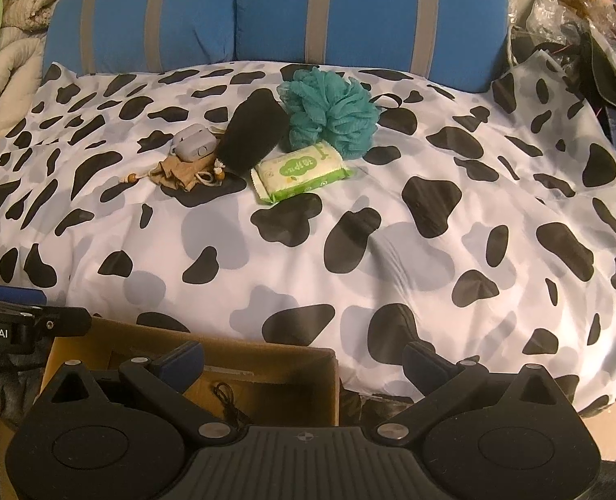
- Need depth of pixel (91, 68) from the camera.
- roughly 0.549 meters
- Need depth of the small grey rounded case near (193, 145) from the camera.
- roughly 0.362 meters
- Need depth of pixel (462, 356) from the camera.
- roughly 0.255 meters
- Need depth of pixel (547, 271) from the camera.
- roughly 0.266 meters
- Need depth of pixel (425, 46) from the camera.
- roughly 0.493 meters
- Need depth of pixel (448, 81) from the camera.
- roughly 0.535 meters
